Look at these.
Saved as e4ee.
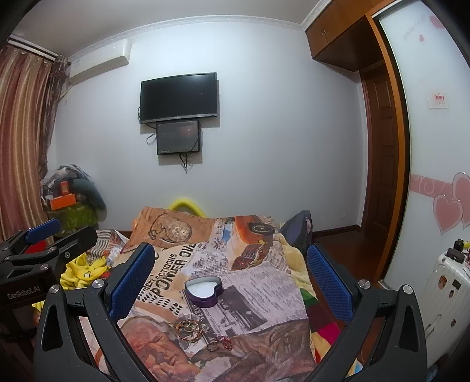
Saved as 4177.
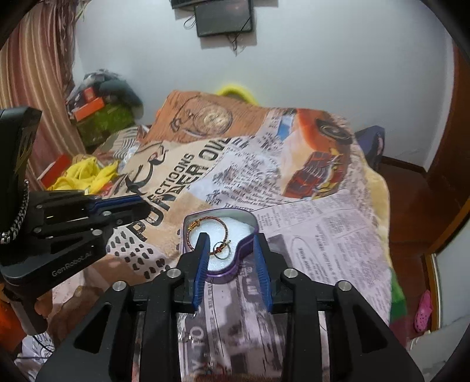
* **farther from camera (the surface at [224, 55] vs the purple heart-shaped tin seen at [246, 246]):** The surface at [224, 55]
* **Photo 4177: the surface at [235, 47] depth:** 973 mm
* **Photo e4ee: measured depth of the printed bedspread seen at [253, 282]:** 466 mm
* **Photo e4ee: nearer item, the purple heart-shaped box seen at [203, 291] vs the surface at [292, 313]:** The surface at [292, 313]
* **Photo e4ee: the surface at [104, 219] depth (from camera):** 1645 mm
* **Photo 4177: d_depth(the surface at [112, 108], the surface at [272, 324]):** 1072 mm
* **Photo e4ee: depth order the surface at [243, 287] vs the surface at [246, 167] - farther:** The surface at [246, 167]
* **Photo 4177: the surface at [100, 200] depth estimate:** 134 mm
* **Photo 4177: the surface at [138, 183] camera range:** 318 mm
